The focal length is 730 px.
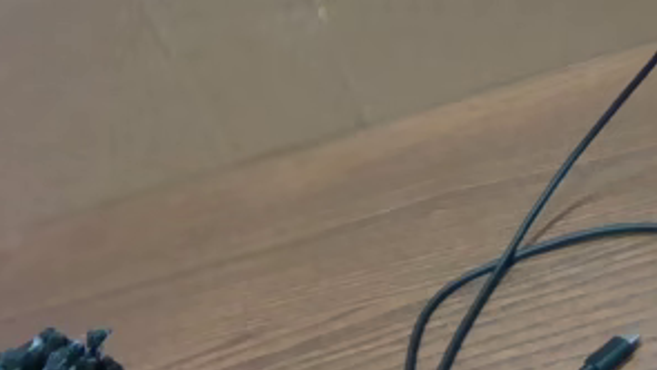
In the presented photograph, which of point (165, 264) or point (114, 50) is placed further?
point (114, 50)

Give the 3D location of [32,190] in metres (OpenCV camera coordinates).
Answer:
(-0.291, 0.002, 0.790)

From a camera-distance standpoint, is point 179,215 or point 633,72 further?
point 179,215

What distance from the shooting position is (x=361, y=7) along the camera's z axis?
61.1cm

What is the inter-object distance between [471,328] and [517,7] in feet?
1.013

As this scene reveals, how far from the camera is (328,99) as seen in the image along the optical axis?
0.663 meters

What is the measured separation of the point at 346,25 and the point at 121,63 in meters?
0.214

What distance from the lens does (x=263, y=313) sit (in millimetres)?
481

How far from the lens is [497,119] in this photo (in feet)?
1.853

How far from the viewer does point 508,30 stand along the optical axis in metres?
0.589

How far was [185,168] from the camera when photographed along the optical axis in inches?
28.97

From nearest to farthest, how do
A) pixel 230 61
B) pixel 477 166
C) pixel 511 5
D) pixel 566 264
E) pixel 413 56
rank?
pixel 566 264, pixel 477 166, pixel 511 5, pixel 413 56, pixel 230 61

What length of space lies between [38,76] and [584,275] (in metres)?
0.549

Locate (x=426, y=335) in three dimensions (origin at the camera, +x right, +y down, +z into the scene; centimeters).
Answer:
(5.4, 8.0, 39.3)

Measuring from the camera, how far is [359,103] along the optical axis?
2.159ft

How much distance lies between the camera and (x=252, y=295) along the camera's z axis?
506 mm

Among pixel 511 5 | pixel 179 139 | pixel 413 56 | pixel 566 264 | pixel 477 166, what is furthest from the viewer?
pixel 179 139

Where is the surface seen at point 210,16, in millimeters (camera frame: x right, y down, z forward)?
(-101, -148, 648)

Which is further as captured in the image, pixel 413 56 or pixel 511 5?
pixel 413 56

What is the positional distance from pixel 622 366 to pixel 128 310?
36.8 centimetres

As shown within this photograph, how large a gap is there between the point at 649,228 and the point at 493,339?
4.18 inches

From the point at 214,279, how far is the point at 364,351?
0.564 ft

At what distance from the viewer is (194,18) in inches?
25.69
